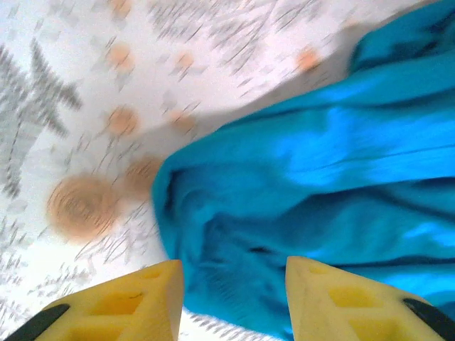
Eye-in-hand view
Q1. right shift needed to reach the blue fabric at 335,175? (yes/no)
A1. yes

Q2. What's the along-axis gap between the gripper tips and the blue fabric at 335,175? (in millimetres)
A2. About 88 mm.

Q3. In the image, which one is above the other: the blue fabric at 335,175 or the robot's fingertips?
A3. The blue fabric at 335,175.

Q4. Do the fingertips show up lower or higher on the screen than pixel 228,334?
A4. Higher.

